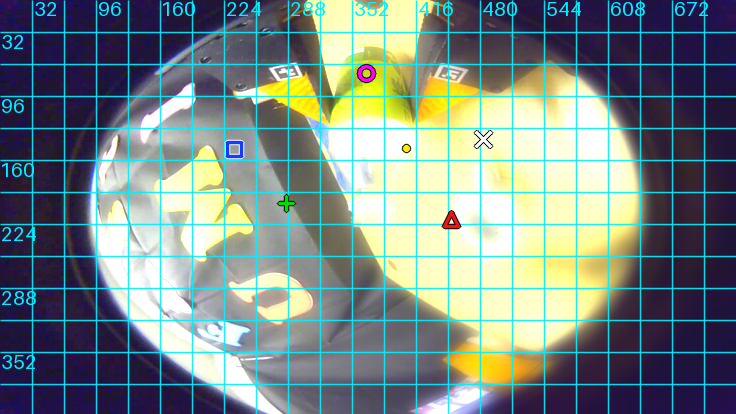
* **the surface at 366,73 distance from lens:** 105 millimeters
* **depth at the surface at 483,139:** 178 millimeters
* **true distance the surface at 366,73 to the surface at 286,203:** 570 millimeters
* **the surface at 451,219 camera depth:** 312 millimeters
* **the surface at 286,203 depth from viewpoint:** 593 millimeters
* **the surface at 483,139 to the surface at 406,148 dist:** 141 millimeters
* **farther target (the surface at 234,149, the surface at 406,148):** the surface at 234,149
